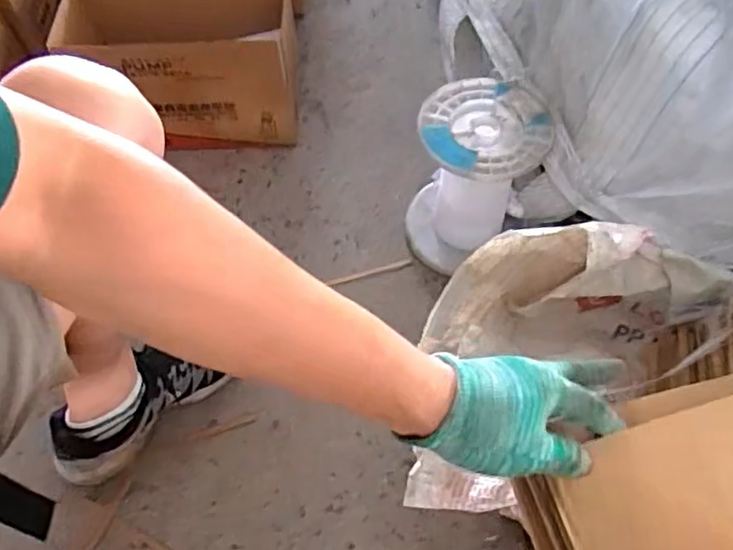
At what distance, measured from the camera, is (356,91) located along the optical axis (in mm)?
1180

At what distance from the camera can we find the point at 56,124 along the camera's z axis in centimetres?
32.3

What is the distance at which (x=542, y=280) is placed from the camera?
2.474 feet

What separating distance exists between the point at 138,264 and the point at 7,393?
26.1 cm

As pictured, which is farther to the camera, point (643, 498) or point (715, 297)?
point (715, 297)

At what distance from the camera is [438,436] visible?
1.219 feet

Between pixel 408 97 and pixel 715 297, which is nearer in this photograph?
pixel 715 297

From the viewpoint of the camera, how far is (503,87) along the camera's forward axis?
85.2cm

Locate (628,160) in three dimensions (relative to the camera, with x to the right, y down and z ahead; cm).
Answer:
(30.3, -13.2, 73.4)

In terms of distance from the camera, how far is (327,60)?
1.238 meters

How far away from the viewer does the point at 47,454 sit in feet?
2.729

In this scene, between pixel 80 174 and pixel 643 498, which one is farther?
pixel 643 498

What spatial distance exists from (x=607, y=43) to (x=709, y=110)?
14.5cm

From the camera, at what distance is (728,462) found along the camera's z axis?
445 mm

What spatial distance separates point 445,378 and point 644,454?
17.3 centimetres

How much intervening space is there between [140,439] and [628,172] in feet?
2.205

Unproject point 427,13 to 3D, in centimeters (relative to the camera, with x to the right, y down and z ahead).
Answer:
(12.6, -54.2, 131.7)

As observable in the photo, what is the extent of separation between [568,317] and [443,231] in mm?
249

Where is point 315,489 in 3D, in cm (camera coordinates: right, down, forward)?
(-6.4, 26.9, 79.8)

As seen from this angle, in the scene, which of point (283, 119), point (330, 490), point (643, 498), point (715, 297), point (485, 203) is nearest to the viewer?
point (643, 498)

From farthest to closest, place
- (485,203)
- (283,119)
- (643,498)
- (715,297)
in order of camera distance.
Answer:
1. (283,119)
2. (485,203)
3. (715,297)
4. (643,498)

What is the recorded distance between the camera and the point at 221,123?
39.88 inches

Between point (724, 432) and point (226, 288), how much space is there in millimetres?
367
